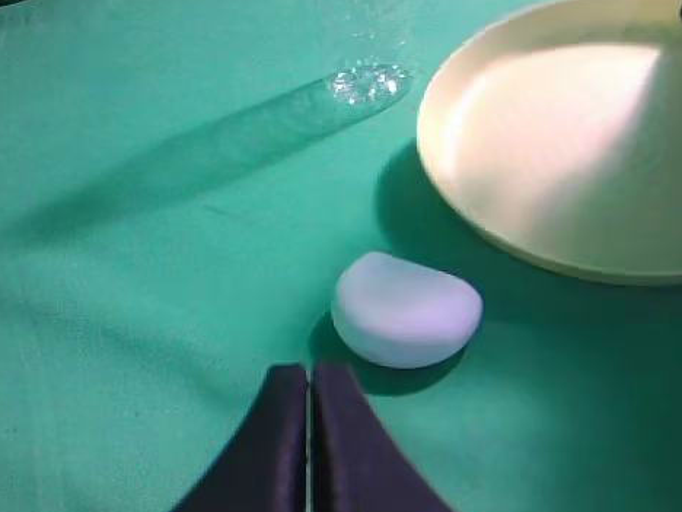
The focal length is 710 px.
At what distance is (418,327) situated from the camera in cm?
27.3

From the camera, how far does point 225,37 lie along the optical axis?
500 millimetres

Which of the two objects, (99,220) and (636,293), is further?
(99,220)

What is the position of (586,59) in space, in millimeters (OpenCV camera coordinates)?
(125, -101, 375)

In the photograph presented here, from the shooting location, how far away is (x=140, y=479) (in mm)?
281

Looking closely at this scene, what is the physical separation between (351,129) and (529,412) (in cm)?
19.6

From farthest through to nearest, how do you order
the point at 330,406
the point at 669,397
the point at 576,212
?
the point at 576,212
the point at 669,397
the point at 330,406

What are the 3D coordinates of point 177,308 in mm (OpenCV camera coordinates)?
(-78, 25, 336)

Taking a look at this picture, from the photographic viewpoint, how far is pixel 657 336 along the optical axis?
28.2 centimetres

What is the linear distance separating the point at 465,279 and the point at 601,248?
0.185ft

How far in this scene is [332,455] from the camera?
0.089m

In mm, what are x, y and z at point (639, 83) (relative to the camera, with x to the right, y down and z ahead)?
(145, -84, 359)

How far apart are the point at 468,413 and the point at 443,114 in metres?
0.160

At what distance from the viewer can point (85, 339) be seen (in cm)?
33.5

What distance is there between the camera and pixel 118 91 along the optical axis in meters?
0.481

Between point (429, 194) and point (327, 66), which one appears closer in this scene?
point (429, 194)

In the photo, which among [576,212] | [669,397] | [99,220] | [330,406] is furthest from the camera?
[99,220]

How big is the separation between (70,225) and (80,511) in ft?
0.563

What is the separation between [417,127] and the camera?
0.353 m

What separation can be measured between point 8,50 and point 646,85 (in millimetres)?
455

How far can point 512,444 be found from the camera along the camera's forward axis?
0.868 ft

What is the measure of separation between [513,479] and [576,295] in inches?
3.33
